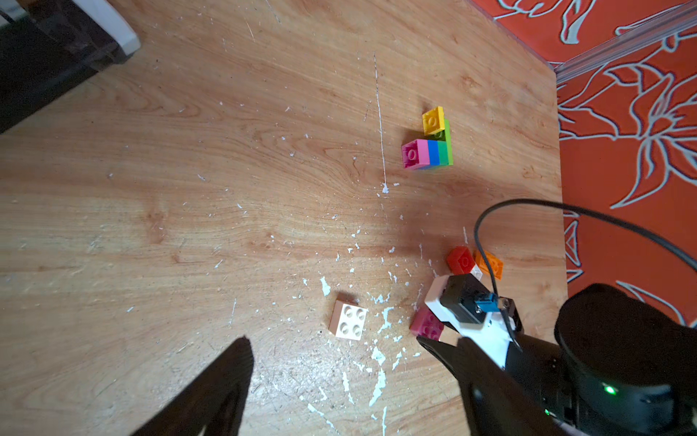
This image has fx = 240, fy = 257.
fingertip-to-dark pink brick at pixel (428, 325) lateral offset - 10.2 centimeters to the right.
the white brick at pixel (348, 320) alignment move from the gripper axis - 0.4 centimeters to the left; 14.8 centimeters down.
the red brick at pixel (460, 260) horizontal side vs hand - Right.
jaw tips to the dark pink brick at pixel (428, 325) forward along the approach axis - 16.6 centimeters.
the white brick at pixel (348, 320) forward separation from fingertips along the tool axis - 13.9 centimeters.
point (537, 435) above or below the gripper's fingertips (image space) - Below.
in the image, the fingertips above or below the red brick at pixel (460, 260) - Below.
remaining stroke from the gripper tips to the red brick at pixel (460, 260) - 25.2 centimeters.
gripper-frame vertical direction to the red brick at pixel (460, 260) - Down.
